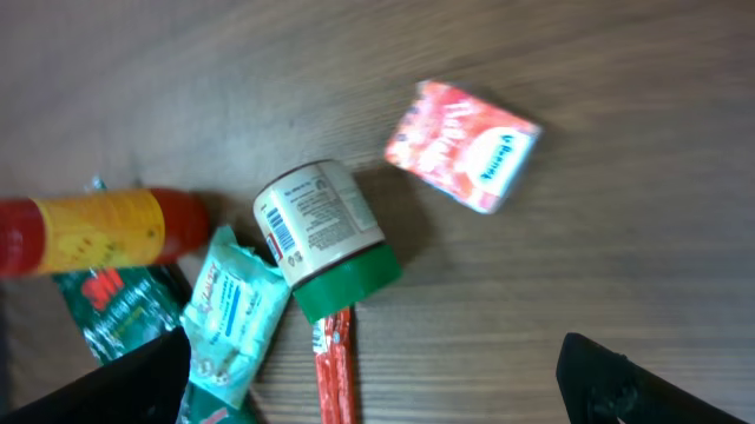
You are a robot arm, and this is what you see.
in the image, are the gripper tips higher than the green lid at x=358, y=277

No.

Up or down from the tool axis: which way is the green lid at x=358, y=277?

In the gripper frame, the vertical direction toward the green lid at x=358, y=277 is down.

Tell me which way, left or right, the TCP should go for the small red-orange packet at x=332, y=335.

The small red-orange packet at x=332, y=335 is positioned to the gripper's left.

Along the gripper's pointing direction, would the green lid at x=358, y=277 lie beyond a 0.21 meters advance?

no

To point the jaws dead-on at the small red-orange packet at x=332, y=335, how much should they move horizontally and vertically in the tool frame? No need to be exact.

The in-plane displacement from the gripper axis to the small red-orange packet at x=332, y=335 amounts to 1 inch left and 5 inches down.

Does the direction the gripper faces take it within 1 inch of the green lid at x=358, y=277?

no

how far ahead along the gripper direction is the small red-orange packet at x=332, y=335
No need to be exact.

Ignoring sideways offset, the small red-orange packet at x=332, y=335 is ahead of the fingertips along the approach axis by 6 inches.

